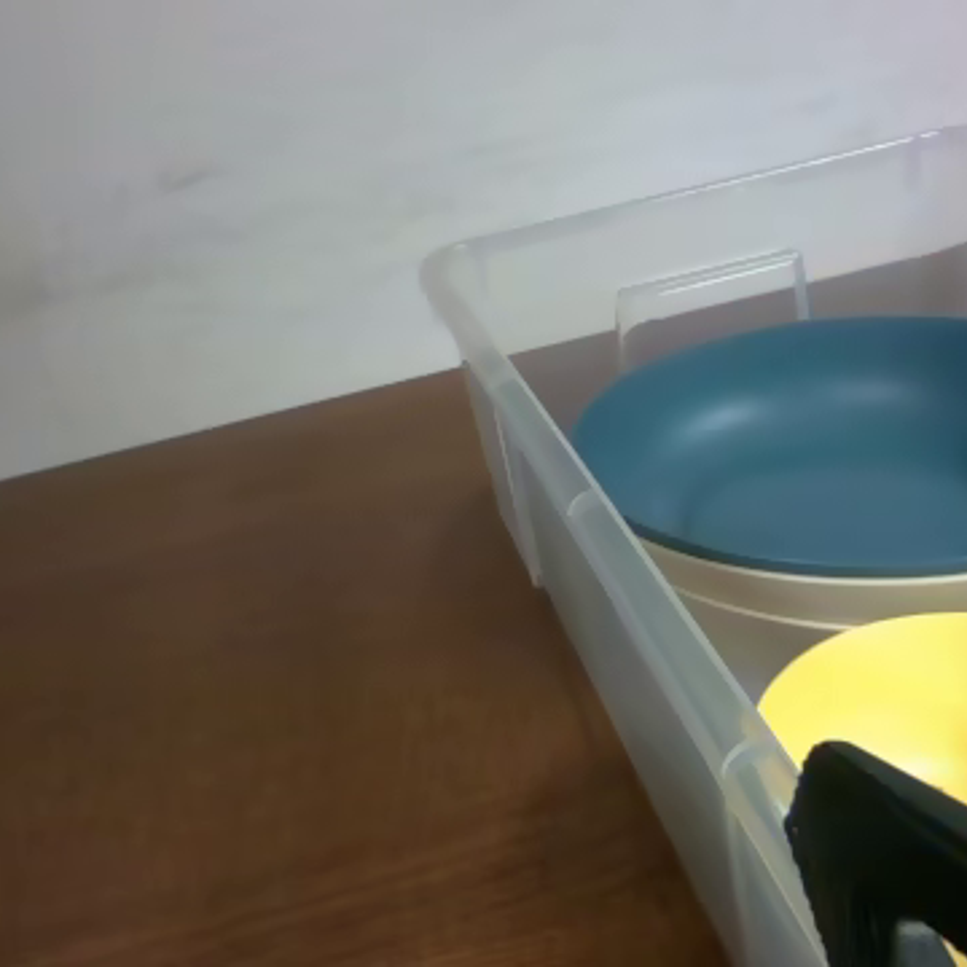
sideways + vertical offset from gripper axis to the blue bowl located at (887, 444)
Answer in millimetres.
To center the blue bowl located at (887, 444) on the tool axis, the gripper moves 220 mm to the right and 79 mm down.
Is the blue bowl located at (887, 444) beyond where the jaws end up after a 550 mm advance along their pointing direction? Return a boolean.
False
